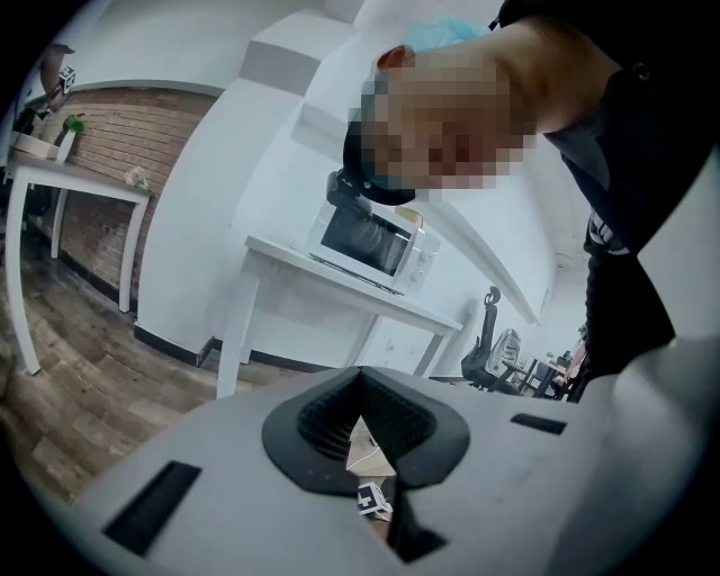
Operator: Of the surface at (493, 351) and the surface at (480, 290), which has the smaller depth?
Robot: The surface at (493, 351).
Operator: Who is nearer to the camera, the surface at (469, 205) or the surface at (335, 225)?
Robot: The surface at (335, 225).
Operator: how far away is the surface at (483, 307) from the camera in this shot
Robot: 1.70 m.
Operator: What's the depth to the surface at (260, 161)?
Robot: 0.59 m.
Operator: What is the distance between the camera and the surface at (509, 271)?
Robot: 1.52 m.
Operator: Checking: how far is the surface at (509, 271) from the surface at (483, 307)?
Robot: 0.51 m.
Operator: How much is the distance from the surface at (260, 161) to the surface at (469, 205)?
Robot: 1.38 m.
